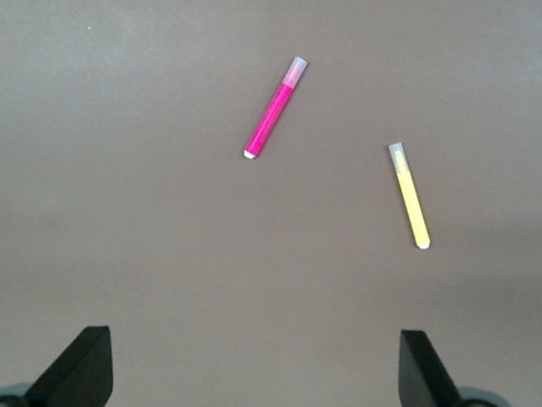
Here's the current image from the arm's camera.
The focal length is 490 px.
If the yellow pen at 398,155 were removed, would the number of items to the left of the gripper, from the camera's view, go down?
No.
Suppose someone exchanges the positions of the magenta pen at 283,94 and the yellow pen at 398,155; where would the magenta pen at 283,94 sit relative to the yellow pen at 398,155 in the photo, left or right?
Right.
